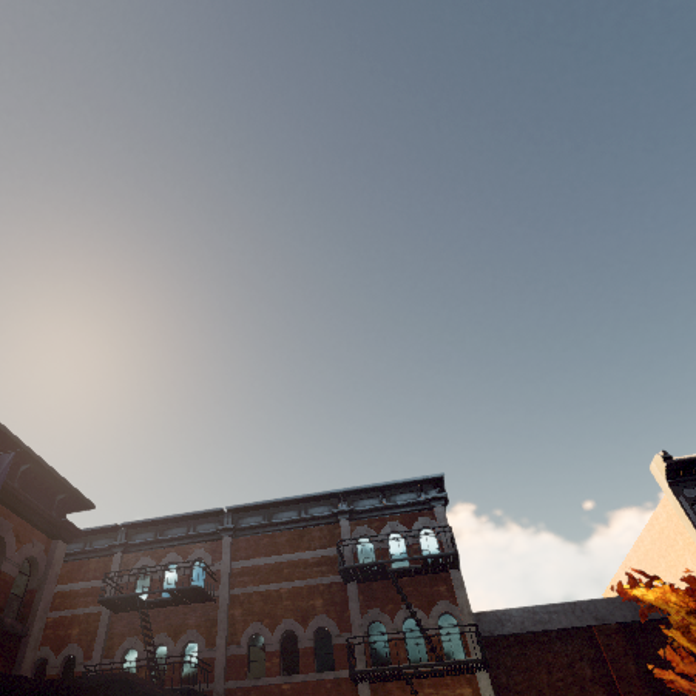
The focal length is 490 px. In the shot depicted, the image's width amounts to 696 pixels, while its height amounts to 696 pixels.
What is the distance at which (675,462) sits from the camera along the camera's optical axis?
1888 cm

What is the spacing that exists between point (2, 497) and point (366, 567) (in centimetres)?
938

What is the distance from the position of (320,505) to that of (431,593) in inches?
172

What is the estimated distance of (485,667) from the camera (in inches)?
484

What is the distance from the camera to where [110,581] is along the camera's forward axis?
15.4 metres

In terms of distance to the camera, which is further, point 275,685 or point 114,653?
point 114,653

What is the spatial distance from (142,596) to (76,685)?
6.59 meters

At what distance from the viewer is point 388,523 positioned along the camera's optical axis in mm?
15736

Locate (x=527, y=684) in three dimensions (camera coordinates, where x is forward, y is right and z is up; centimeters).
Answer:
(1451, 500, -969)

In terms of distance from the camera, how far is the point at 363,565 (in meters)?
13.6

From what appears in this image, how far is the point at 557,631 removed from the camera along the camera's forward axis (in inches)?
604

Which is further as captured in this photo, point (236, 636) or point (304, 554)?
point (304, 554)

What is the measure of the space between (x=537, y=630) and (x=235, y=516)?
9.97 metres

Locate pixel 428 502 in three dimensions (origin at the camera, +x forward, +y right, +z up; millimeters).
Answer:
(15968, 2423, -4973)

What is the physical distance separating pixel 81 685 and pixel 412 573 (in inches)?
358

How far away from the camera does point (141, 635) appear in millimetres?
14275

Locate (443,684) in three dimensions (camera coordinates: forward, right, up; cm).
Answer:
(1265, 234, -862)

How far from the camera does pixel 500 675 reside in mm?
14724

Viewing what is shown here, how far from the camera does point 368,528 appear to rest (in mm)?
15737

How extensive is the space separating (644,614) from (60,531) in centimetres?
1133

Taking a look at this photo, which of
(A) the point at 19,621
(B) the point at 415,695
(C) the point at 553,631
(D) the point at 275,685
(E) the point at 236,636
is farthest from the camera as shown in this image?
(C) the point at 553,631

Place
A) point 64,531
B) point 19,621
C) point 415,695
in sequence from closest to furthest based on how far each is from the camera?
point 19,621, point 64,531, point 415,695
